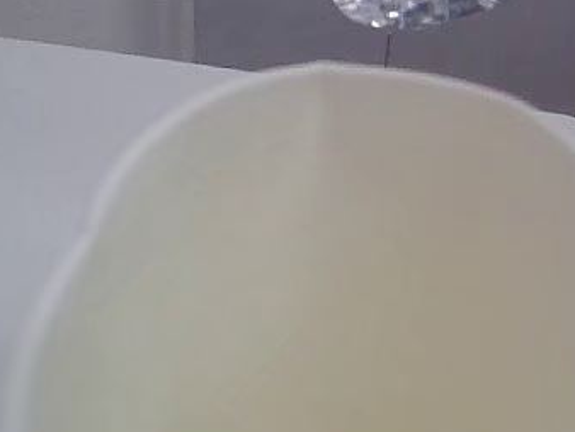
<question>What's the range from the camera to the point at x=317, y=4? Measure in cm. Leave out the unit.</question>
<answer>162.2</answer>
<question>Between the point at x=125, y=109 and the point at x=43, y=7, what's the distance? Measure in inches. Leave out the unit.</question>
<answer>24.5</answer>
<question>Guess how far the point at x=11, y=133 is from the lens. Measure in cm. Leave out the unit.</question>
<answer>46.4</answer>
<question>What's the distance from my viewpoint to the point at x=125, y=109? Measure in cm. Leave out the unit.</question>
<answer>50.0</answer>
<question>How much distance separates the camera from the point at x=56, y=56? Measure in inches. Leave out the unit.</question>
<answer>22.2</answer>
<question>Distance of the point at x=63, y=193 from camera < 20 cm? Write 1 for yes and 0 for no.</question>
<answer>0</answer>
